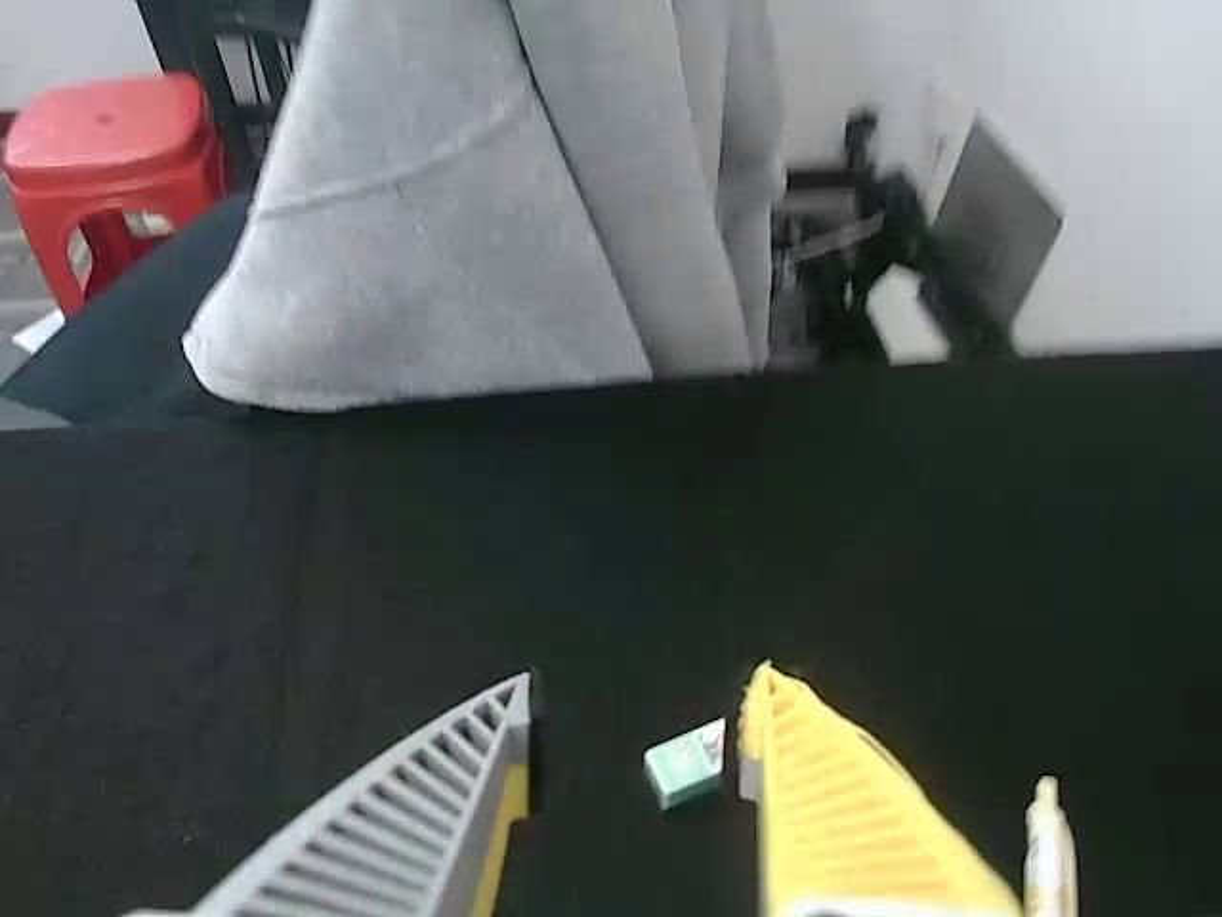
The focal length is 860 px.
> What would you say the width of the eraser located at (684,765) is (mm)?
About 26 millimetres.
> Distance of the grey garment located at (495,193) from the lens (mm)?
The camera is 332 millimetres from the grey garment located at (495,193).
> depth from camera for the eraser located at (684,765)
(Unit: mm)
The depth is 288 millimetres.
